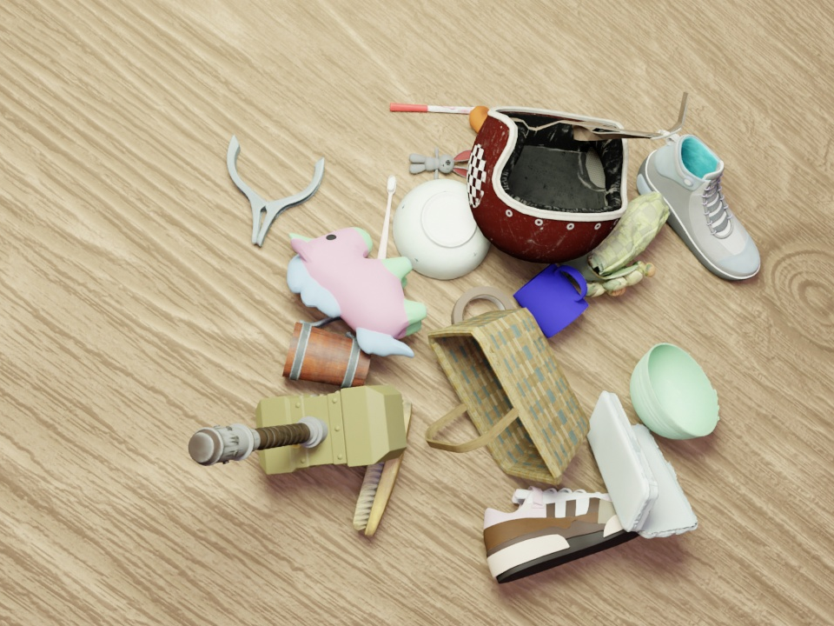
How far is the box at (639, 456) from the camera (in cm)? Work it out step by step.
Edge pixels: (601, 393), (670, 536)
Physical size across the view ≈ 22.3 cm
Size in pixels = √((670 − 601)² + (536 − 393)²) = 159 px
Focal length ≈ 800 px
Distance = focal length × physical size / size in pixels = 800 × 22.3 / 159 = 112.2 cm
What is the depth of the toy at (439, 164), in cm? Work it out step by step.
Edge pixels: (409, 158), (468, 161)
Physical size across the view ≈ 9.0 cm
Size in pixels = √((468 − 409)² + (161 − 158)²) = 59 px
Distance = focal length × physical size / size in pixels = 800 × 9.0 / 59 = 122.0 cm
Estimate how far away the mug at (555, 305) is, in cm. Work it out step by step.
Edge pixels: (532, 316), (582, 276)
Physical size across the view ≈ 9.5 cm
Size in pixels = √((582 − 532)² + (316 − 276)²) = 64 px
Distance = focal length × physical size / size in pixels = 800 × 9.5 / 64 = 118.8 cm
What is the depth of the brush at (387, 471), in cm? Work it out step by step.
Edge pixels: (405, 400), (361, 532)
Physical size across the view ≈ 19.8 cm
Size in pixels = √((405 − 361)² + (532 − 400)²) = 139 px
Distance = focal length × physical size / size in pixels = 800 × 19.8 / 139 = 114.0 cm
